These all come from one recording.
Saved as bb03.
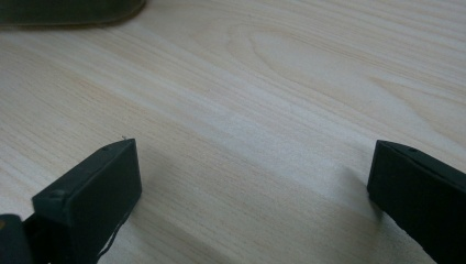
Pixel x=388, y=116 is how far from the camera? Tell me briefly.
Relative to the camera, pixel x=388, y=116 sits at a depth of 11.3 cm.
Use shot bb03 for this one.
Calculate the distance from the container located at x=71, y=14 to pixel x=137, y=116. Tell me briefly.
The distance of the container located at x=71, y=14 from pixel x=137, y=116 is about 8.0 cm.
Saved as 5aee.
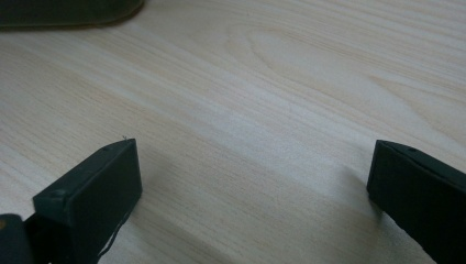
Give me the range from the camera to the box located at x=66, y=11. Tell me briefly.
The estimated depth of the box located at x=66, y=11 from the camera is 13.5 cm.
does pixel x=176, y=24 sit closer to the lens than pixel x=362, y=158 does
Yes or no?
No
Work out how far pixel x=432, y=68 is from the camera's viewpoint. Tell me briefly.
Pixel x=432, y=68 lies at roughly 12.7 cm from the camera.
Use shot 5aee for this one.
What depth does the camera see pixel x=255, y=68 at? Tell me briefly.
Relative to the camera, pixel x=255, y=68 sits at a depth of 12.7 cm.
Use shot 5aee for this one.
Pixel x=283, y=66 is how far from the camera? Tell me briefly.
The distance between the lens and pixel x=283, y=66 is 12.7 cm.
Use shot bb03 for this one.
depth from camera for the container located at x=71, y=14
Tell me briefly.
The camera is separated from the container located at x=71, y=14 by 13.6 cm.
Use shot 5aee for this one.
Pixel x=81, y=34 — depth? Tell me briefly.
Pixel x=81, y=34 sits 14.0 cm from the camera.
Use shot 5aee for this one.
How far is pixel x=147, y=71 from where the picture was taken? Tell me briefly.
The camera sees pixel x=147, y=71 at a depth of 12.6 cm.
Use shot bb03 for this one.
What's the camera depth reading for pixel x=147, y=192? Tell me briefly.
Relative to the camera, pixel x=147, y=192 sits at a depth of 9.7 cm.
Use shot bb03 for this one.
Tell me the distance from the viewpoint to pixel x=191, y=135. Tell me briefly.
The camera sees pixel x=191, y=135 at a depth of 10.9 cm.
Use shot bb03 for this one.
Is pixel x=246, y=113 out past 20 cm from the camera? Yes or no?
No
